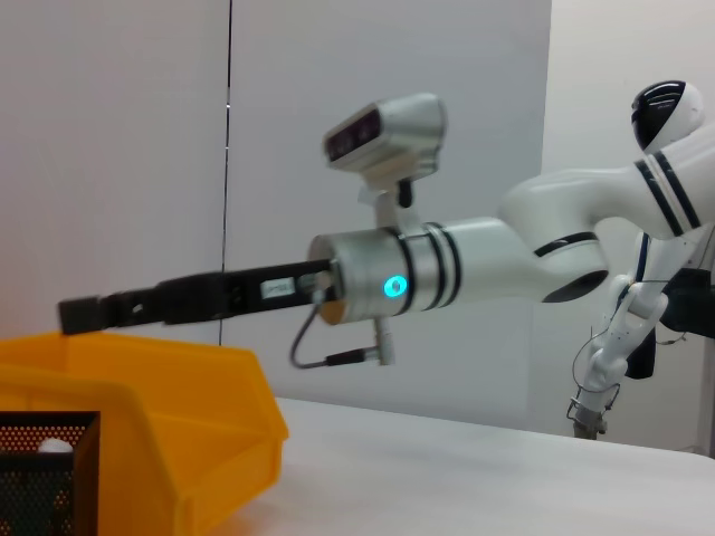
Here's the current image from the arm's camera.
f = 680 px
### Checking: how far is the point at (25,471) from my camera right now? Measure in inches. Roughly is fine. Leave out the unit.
12

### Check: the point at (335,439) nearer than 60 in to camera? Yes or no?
yes

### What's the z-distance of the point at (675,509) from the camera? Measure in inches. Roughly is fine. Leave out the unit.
22

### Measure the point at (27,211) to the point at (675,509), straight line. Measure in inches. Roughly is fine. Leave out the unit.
26

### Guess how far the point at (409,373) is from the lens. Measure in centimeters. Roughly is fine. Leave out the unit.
85

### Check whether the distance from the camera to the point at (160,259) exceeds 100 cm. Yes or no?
no

